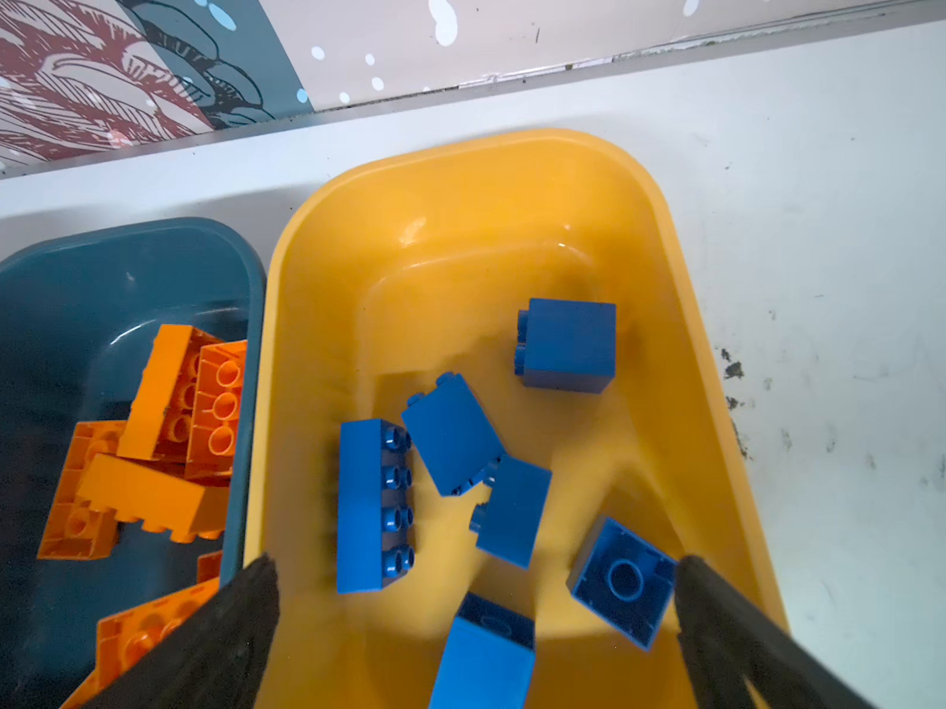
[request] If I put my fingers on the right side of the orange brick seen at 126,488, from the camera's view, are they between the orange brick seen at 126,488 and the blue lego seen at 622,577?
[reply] yes
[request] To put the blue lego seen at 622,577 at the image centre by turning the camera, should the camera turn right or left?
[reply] right
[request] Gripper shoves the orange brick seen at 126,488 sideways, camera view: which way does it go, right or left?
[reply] left
